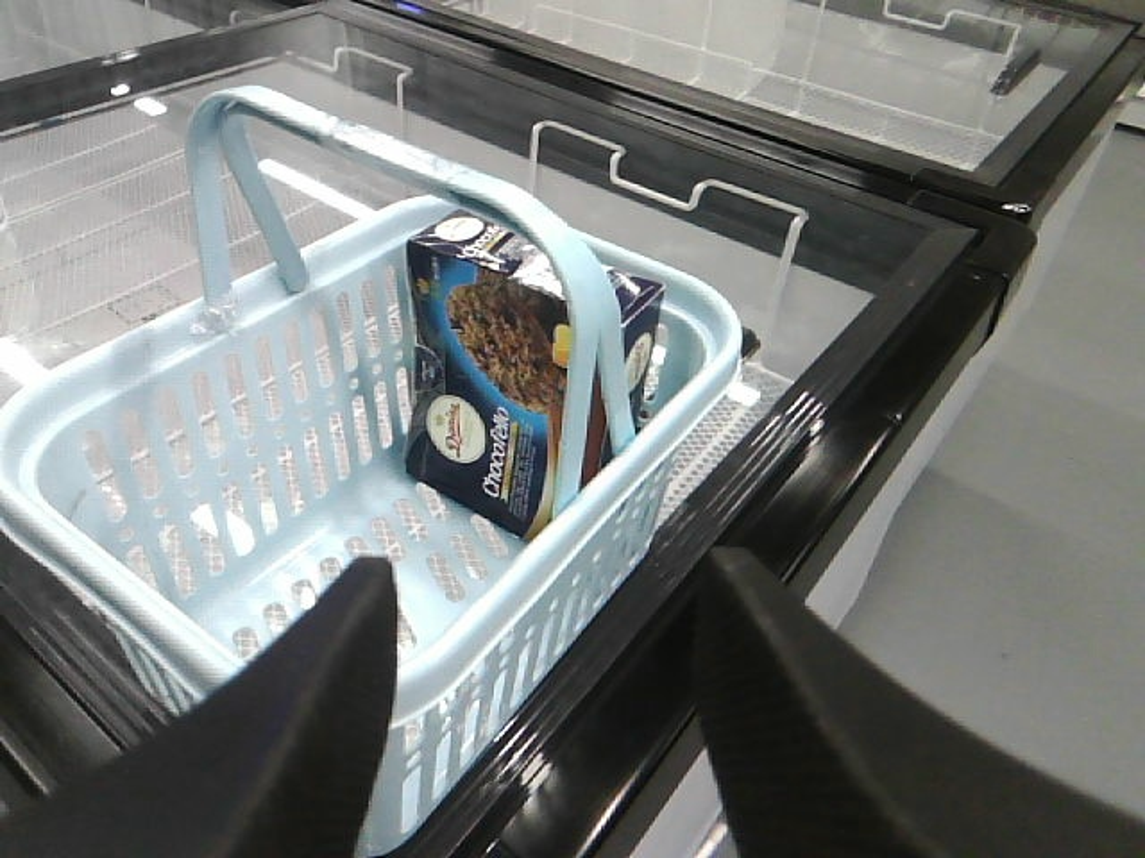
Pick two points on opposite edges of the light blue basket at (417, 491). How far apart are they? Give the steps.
Real size ≈ 23.8 cm
Endpoints: (156, 321), (598, 609)
Size in pixels = √((598 − 156)² + (609 − 321)²) = 528 px
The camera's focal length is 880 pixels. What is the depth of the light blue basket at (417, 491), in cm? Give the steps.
Distance = focal length × real size ÷ size in pixels = 880 × 23.8 ÷ 528 = 39.7 cm
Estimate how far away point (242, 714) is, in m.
0.077
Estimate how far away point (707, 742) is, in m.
0.116
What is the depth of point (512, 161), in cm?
93.9
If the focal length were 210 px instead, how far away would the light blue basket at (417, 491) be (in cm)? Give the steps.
Distance = focal length × real size ÷ size in pixels = 210 × 23.8 ÷ 528 = 9.5 cm
